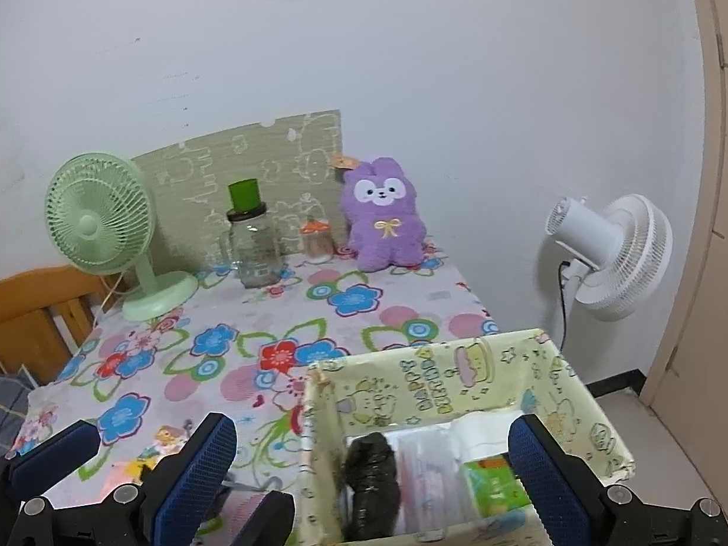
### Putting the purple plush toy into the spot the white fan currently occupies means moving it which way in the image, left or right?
right

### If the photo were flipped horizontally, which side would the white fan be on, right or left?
left

